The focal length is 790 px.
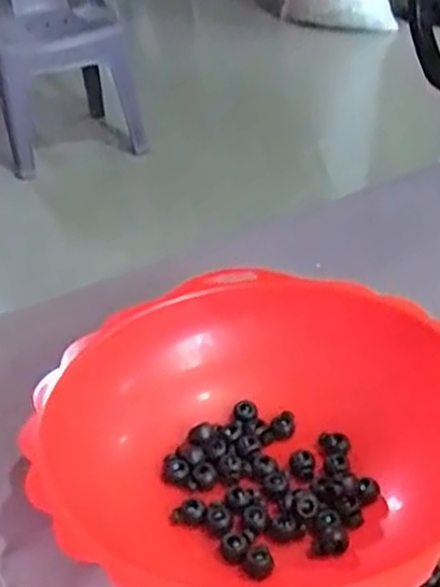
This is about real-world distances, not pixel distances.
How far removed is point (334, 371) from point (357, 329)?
0.097 ft

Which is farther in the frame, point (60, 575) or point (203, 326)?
point (203, 326)

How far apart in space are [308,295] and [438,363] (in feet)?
0.304

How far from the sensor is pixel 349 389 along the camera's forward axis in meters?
0.482

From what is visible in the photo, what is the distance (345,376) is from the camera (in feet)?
1.592

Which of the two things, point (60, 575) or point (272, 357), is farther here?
point (272, 357)

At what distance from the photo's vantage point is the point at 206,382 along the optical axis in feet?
1.584

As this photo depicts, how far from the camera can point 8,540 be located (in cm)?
43.3

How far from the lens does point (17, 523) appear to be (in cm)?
43.8

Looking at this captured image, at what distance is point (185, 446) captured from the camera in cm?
46.9

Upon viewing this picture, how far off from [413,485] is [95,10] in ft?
8.155

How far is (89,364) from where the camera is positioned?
0.453 metres

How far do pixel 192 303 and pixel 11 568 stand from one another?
0.190m

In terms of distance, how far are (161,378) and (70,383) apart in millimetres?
57

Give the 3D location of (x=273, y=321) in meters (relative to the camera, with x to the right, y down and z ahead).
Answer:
(0.034, 0.018, 0.498)

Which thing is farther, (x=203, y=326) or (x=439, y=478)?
(x=203, y=326)

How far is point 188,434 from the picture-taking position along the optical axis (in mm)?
473

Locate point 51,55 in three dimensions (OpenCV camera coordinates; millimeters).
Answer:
(-466, -653, 2243)

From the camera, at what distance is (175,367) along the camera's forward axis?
1.566ft

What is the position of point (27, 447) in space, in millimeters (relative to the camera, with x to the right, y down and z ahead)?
(-98, 78, 398)

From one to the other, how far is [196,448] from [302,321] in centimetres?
10.3
